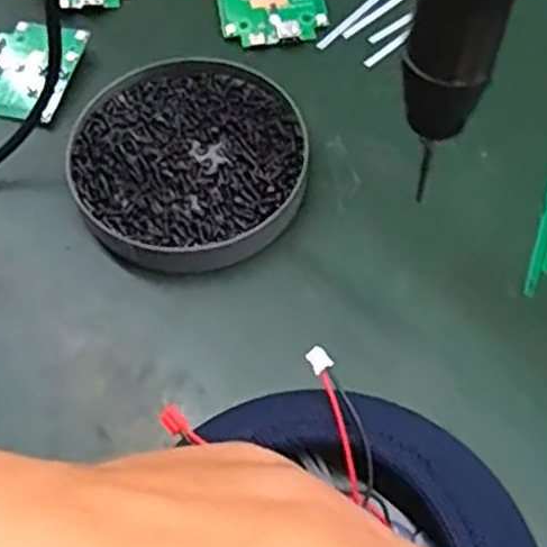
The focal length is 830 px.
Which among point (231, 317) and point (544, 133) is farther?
point (544, 133)

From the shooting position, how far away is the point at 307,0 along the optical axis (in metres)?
0.455

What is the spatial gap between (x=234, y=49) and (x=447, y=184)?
14.4 cm

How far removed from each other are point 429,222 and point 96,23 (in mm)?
225

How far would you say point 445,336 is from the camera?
1.187 ft

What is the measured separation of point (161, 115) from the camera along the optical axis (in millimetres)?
405

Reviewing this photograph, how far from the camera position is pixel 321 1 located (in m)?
0.458

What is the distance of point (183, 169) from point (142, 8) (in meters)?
0.135

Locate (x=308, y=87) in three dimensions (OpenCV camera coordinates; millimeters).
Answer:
(19, -100, 434)

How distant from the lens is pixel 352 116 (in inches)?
16.61

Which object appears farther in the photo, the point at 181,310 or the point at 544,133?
the point at 544,133

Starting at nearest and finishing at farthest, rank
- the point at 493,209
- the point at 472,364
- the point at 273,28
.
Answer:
the point at 472,364, the point at 493,209, the point at 273,28

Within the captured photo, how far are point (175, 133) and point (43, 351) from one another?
0.121m

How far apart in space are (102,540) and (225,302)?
0.203 metres

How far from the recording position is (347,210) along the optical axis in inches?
15.37

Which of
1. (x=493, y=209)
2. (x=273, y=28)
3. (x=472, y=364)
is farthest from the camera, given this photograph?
(x=273, y=28)

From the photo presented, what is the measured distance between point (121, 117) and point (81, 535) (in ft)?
0.867

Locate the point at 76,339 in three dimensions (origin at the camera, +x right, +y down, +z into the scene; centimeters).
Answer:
(-8.6, 2.9, 36.7)

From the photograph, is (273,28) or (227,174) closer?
(227,174)

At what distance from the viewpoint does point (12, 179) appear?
1.352 feet

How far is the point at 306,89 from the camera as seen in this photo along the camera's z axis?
0.432 m

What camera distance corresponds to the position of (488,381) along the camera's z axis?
35.2 cm

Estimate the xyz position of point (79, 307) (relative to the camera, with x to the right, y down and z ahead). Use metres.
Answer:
(-0.088, 0.015, 0.374)
